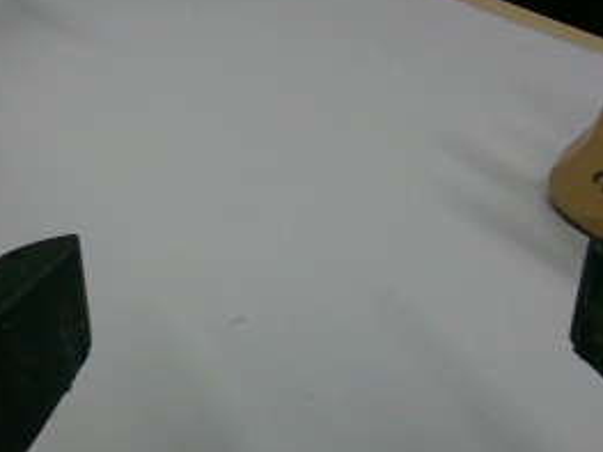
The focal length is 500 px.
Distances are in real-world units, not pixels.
The Euclidean distance from point [333, 120] to point [145, 416] measures 20.6 cm.
In this image, the depth of point [473, 175] is roughly 27.9 cm.
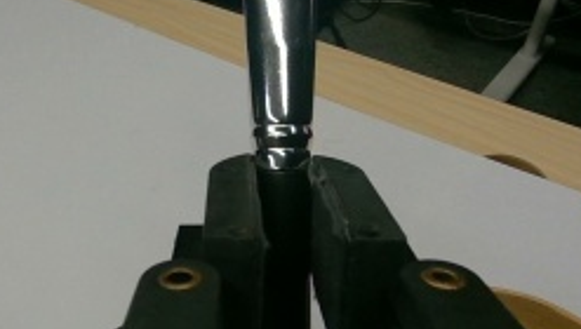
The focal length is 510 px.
The Euclidean distance from point [448, 41] to point [283, 198] measures 178.9 cm.
In this image, the depth of point [222, 88] is roughly 40.2 cm.
